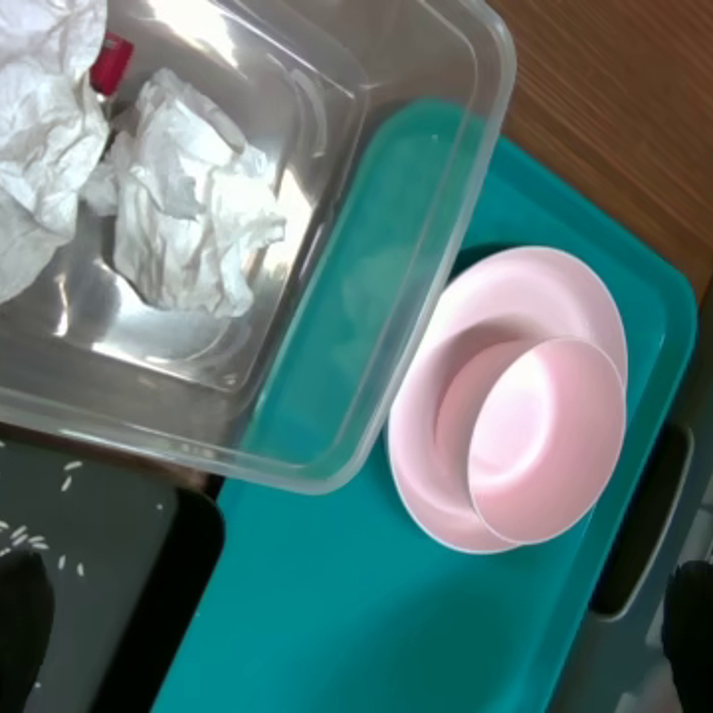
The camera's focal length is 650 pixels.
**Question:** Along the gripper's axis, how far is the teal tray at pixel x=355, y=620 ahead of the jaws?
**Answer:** Roughly 20 cm.

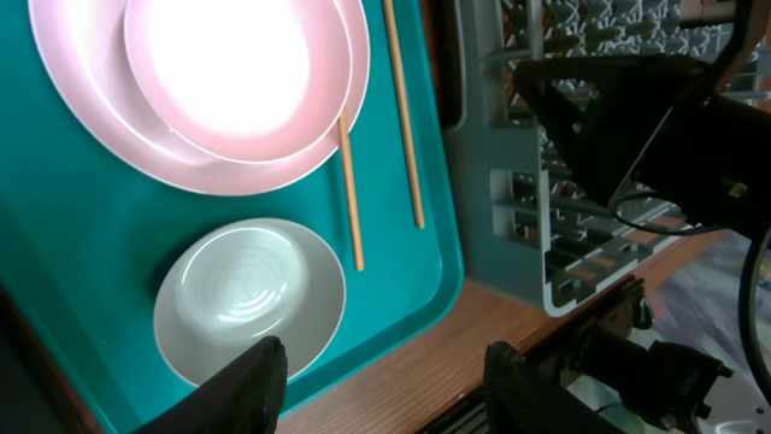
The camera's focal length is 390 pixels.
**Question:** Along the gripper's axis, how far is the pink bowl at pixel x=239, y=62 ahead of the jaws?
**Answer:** Roughly 20 cm.

